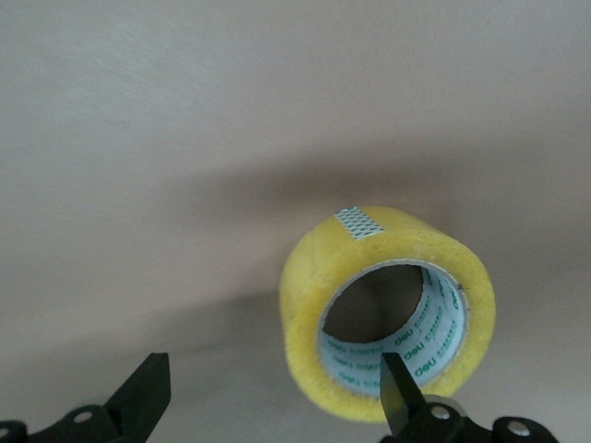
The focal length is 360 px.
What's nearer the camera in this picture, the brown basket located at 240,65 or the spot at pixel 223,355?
No brown basket visible.

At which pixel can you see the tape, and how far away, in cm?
305,305, 15 centimeters

